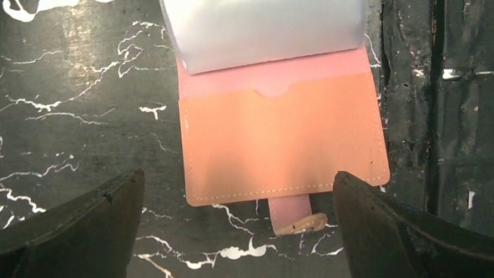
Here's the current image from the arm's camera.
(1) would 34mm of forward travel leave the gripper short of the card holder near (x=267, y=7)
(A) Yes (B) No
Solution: A
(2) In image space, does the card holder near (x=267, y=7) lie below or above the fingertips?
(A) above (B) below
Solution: A
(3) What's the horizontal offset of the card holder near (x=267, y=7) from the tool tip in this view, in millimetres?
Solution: right 14mm
